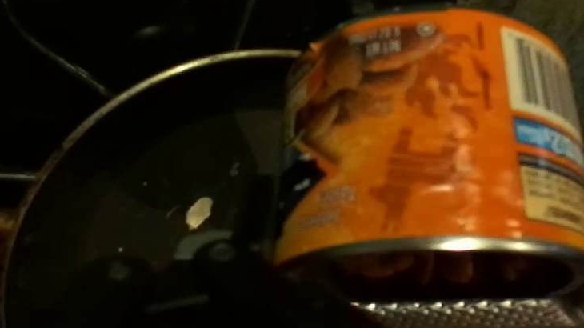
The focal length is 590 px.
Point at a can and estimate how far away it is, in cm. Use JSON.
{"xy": [437, 190], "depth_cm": 12.3}
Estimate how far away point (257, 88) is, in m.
0.254
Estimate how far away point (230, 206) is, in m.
0.274
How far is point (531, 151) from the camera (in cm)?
13.0
